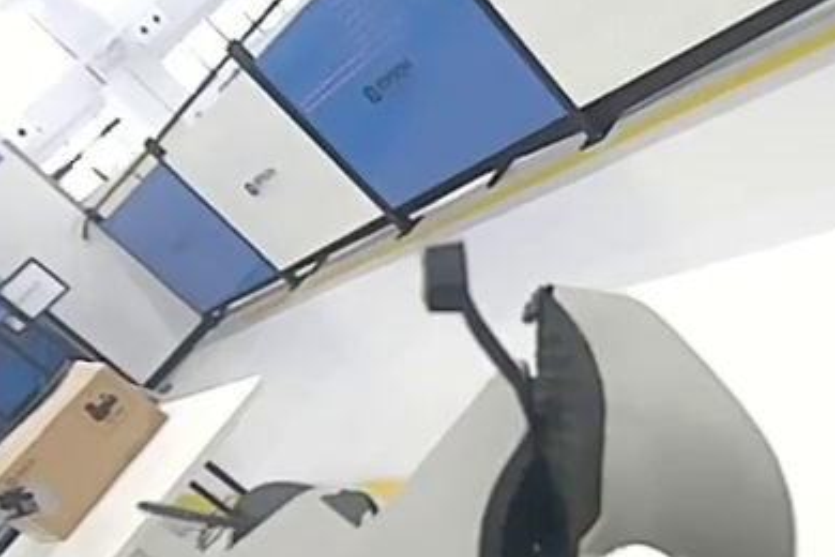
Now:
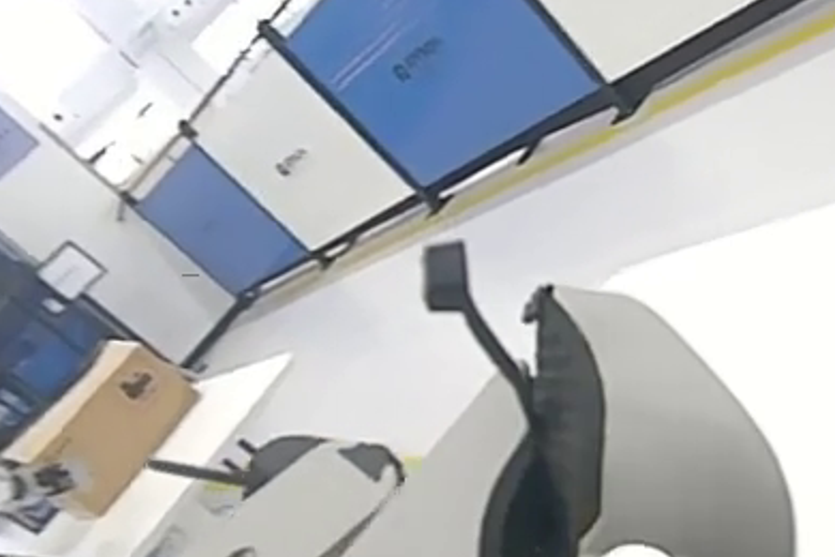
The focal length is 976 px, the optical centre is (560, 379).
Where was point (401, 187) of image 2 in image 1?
[370, 208]
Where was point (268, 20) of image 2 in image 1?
[238, 40]
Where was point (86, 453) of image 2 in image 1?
[50, 475]
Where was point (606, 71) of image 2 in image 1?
[576, 97]
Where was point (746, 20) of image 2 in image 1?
[712, 49]
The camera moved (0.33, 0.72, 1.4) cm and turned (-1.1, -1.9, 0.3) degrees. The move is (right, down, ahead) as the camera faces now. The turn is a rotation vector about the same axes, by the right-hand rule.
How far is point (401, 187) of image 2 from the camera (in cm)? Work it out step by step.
Match in image 1: (370, 208)
Lens distortion: small
Without the rotation = (370, 208) rotated by (1.1, 1.9, -0.3) degrees = (402, 191)
Disparity in y = 191 − 187 = 4 px, too small to triangulate
Depth by eye ≈ 412.2 cm
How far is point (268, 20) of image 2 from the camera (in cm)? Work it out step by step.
Match in image 1: (238, 40)
Lens distortion: small
Without the rotation = (238, 40) rotated by (1.1, 1.9, -0.3) degrees = (270, 24)
Disparity in y = 24 − 20 = 4 px, too small to triangulate
Depth by eye ≈ 376.7 cm
